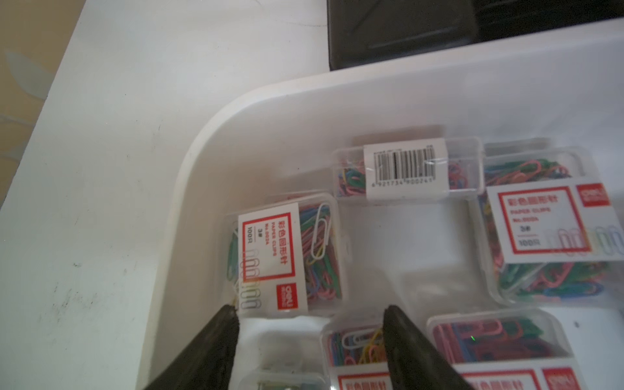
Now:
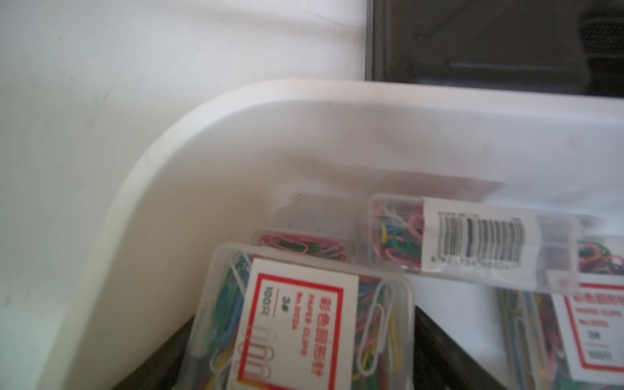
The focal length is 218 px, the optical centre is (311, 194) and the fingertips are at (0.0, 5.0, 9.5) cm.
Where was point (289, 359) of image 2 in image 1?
[267, 260]
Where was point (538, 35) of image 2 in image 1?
[433, 7]
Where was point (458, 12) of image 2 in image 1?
[374, 5]
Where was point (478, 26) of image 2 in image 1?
[389, 12]
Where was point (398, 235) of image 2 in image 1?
[353, 175]
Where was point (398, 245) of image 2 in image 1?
[354, 183]
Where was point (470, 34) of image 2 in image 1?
[383, 20]
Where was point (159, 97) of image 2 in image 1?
[193, 119]
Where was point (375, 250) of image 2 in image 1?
[341, 191]
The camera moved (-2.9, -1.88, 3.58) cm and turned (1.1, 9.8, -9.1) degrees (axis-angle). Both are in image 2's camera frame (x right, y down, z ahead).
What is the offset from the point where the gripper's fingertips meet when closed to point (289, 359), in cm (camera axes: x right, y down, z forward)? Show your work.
Match in image 1: (267, 260)
Lens distortion: small
Corrected for the turn = (267, 260) rotated by (-1.1, -9.8, 9.1) degrees = (215, 257)
Disparity in y = 257 - 359 = -102 px
Pixels from centre = 257 - 194 = 63 px
Depth = (focal length × move down - pixels from centre × move ahead) / disparity = (218 × (-1.88) - 63 × 3.58) / (-102) = (-409.84 - 225.54) / (-102) = -635.38 / (-102) = 6.2 cm
Right of the camera ≈ -0.6 cm
Down from the camera ≈ 4.4 cm
Offset = (right, down, depth) - fingertips = (-0.6, 4.4, 6.2) - (0.0, 5.0, 9.5) = (-0.6, -0.6, -3.3) cm
Between the fingers? no
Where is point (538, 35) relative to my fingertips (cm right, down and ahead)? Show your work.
Match in image 1: (433, 7)
Lens distortion: small
Corrected for the turn = (433, 7) rotated by (-1.1, -9.8, 9.1) degrees = (411, 46)
Disparity in x = 411 - 538 = -127 px
Pixels from centre = 411 - 311 = 100 px
Depth = (focal length × move right - pixels from centre × move ahead) / disparity = (218 × (-2.9) - 100 × 3.58) / (-127) = (-632.2 - 358) / (-127) = -990.2 / (-127) = 7.8 cm
Right of the camera ≈ 8.1 cm
Down from the camera ≈ -5.4 cm
Offset = (right, down, depth) - fingertips = (8.1, -5.4, 7.8) - (0.0, 5.0, 9.5) = (8.1, -10.4, -1.7) cm
Between the fingers? no
